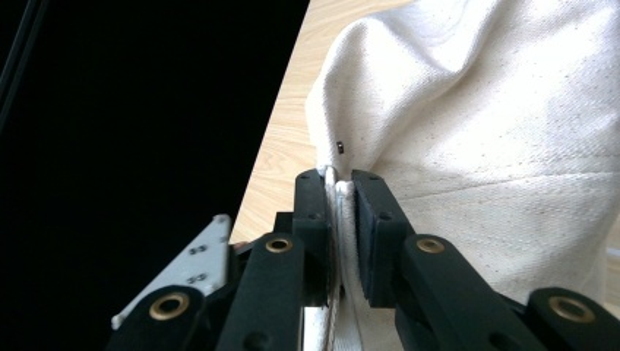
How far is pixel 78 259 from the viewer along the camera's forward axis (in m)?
0.988

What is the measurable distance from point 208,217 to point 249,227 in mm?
741

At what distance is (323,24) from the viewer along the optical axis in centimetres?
55.5

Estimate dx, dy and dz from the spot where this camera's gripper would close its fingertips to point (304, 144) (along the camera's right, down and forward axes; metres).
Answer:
(-0.016, -0.056, 0.398)

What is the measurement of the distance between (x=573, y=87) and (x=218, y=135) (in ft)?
3.843

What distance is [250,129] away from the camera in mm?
1307

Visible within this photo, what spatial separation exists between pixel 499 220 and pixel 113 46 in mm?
1145

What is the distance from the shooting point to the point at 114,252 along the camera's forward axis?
3.442 feet

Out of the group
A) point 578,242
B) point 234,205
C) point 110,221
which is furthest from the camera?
point 234,205

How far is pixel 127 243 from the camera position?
1.070 meters

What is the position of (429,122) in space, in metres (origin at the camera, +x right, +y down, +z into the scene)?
(0.067, -0.030, 0.179)

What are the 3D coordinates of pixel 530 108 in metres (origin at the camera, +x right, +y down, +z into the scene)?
(0.117, -0.035, 0.168)

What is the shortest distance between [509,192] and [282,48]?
4.359ft

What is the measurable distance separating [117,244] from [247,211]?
28.58 inches

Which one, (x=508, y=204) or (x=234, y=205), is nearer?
(x=508, y=204)

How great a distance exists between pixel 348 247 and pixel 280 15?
1.418m

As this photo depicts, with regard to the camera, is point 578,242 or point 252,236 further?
point 252,236

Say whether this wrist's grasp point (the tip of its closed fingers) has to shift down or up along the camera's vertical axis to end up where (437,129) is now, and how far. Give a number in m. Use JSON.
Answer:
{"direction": "up", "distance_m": 0.032}

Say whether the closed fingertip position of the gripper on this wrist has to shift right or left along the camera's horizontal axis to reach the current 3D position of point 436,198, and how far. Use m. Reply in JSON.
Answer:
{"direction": "right", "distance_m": 0.064}

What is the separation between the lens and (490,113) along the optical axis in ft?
0.572

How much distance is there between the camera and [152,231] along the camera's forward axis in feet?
3.664

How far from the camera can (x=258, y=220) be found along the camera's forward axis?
1.808 ft

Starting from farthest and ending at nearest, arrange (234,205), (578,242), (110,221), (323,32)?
1. (234,205)
2. (110,221)
3. (323,32)
4. (578,242)

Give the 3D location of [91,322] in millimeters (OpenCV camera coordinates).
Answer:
(-719, 486, 1040)

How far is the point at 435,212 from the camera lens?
0.181 metres

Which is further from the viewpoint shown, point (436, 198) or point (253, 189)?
point (253, 189)

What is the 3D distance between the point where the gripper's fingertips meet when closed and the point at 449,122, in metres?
0.104
